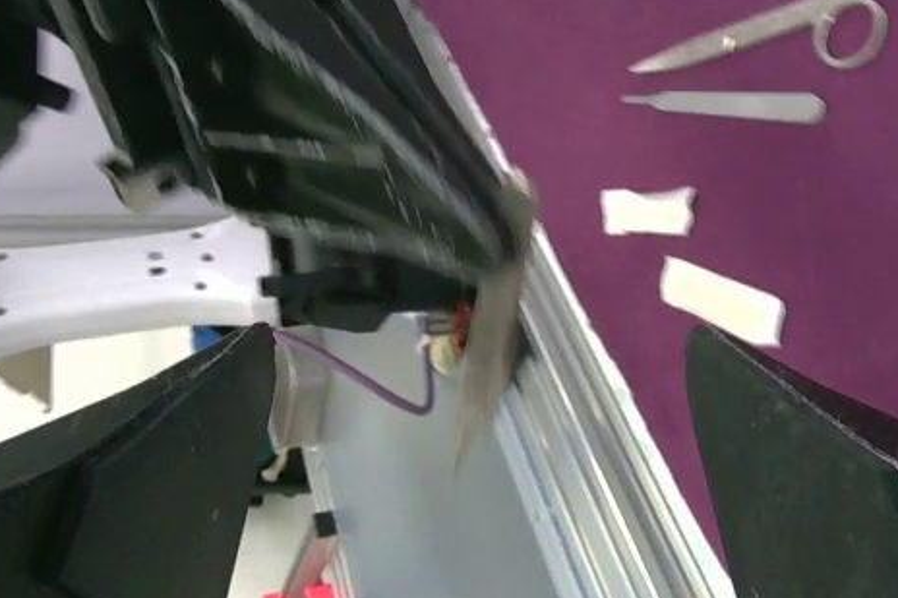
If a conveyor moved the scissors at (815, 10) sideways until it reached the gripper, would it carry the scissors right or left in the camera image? Left.
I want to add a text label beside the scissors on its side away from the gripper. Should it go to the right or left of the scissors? Right.
